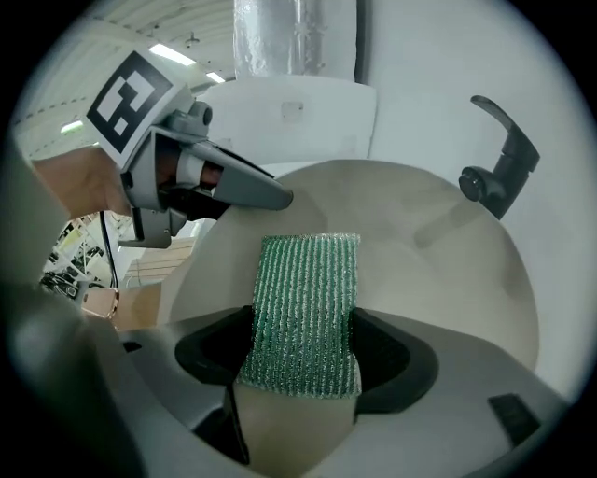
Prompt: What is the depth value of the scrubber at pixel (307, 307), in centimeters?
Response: About 8.5 centimeters

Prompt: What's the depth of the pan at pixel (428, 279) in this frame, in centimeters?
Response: About 13.7 centimeters

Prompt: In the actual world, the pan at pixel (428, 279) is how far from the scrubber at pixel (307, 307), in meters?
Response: About 0.164 meters

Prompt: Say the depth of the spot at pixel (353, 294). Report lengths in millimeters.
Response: About 85 millimeters

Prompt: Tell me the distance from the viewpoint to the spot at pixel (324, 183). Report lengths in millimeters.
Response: About 161 millimeters

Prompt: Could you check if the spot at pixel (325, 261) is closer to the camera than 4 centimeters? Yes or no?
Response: No

